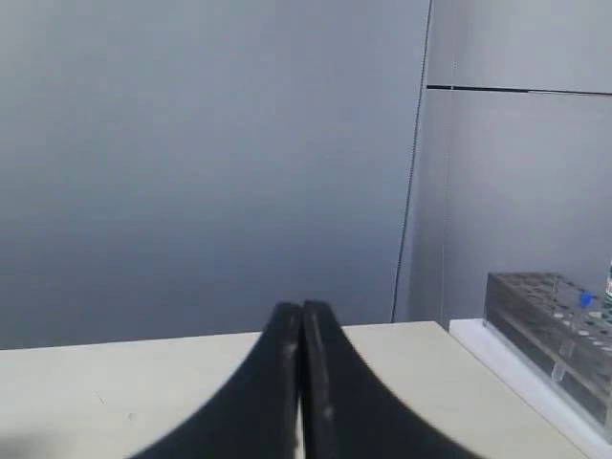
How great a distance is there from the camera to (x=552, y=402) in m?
0.538

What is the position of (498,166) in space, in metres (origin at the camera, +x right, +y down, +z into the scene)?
(0.411, -0.089, 1.003)

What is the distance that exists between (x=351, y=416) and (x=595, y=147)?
1.185 m

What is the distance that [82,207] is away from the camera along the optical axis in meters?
0.794

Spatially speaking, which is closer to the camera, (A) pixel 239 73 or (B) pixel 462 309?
(A) pixel 239 73

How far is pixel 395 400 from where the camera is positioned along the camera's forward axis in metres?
0.075

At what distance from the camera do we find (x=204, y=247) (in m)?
0.863

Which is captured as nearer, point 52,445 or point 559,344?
point 52,445

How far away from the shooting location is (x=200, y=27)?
0.758 m

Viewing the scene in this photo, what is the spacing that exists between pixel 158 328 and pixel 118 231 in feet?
0.660

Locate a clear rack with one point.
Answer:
(551, 330)

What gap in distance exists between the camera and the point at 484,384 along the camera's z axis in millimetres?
575

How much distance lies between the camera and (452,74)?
93.3cm

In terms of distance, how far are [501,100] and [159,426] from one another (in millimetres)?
859

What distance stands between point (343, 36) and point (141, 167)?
1.356ft

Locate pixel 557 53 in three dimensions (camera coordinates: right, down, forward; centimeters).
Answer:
(52.5, -32.3, 98.5)

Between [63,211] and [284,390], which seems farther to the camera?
[63,211]

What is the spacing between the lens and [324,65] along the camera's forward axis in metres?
0.824
